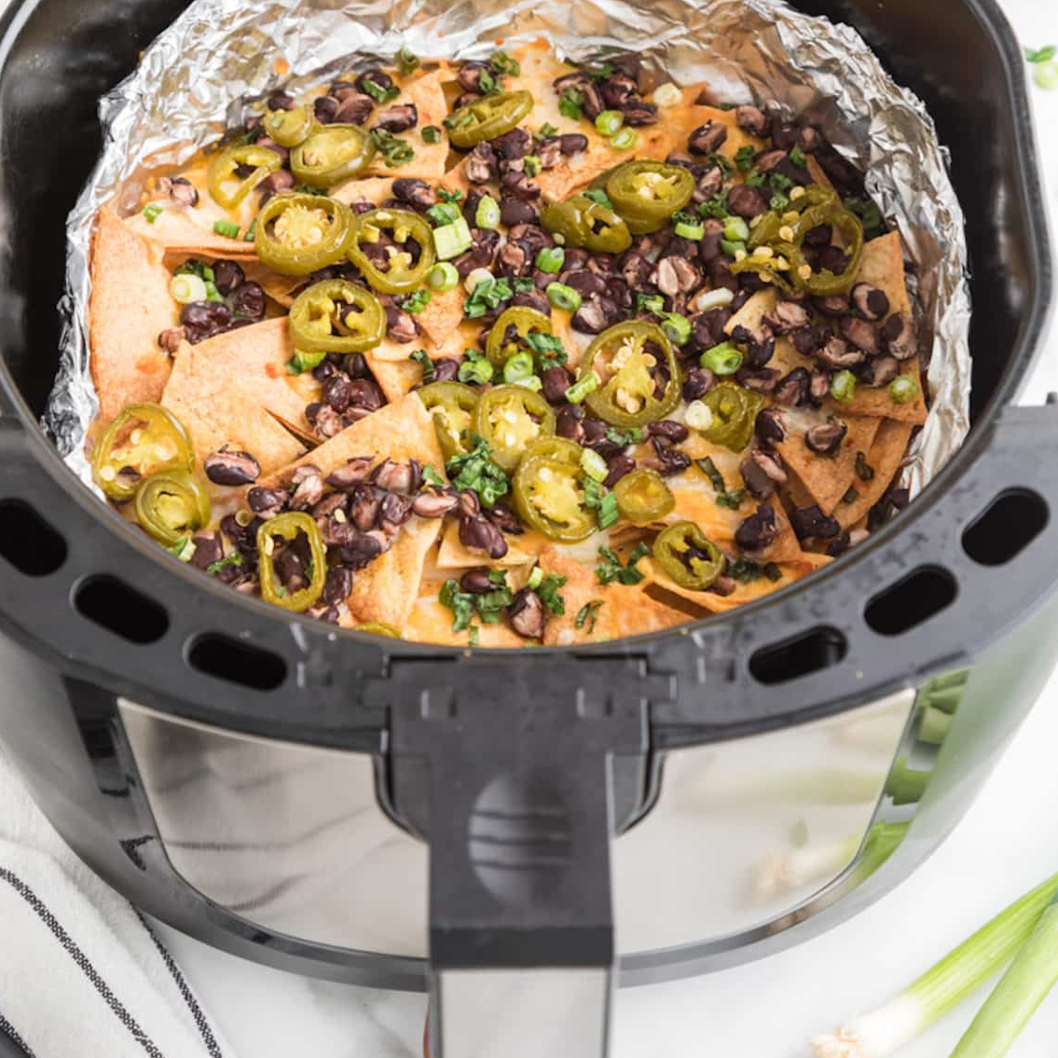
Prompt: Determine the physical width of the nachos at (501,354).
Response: 7.3 inches

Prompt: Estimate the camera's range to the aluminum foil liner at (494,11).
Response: 27.2 inches

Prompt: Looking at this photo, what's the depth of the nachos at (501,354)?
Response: 25.5 inches

